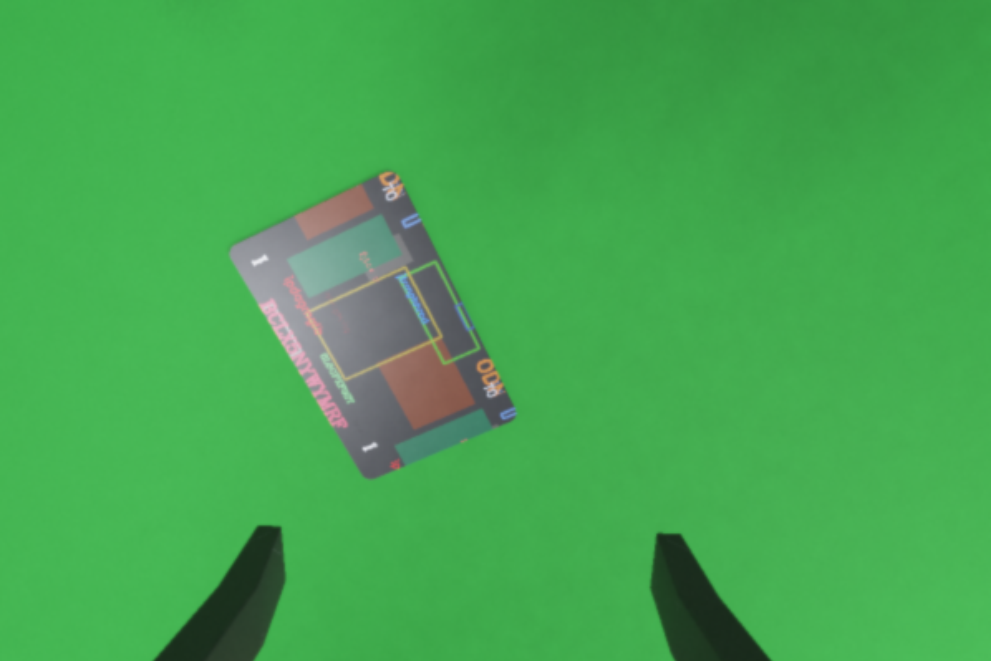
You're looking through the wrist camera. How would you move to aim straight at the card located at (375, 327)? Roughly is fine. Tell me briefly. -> 0.03 m left and 0.00 m up.
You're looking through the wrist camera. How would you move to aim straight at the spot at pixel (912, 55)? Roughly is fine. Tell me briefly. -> 0.12 m right and 0.08 m up.
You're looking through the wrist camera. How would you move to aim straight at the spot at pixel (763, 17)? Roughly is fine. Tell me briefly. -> 0.08 m right and 0.09 m up.
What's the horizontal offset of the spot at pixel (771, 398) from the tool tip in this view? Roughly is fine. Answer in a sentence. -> I'd say 0.09 m right.
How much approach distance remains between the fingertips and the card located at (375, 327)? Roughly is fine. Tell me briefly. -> Still 0.11 m.
